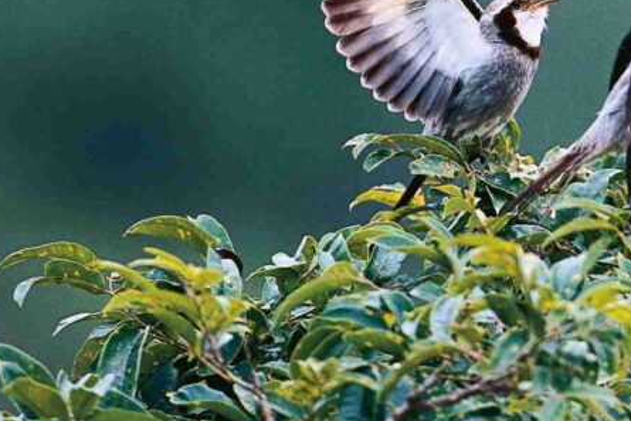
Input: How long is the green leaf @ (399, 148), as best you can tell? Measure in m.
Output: 0.050 metres
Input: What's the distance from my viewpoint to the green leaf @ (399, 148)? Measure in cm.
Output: 98.0 centimetres
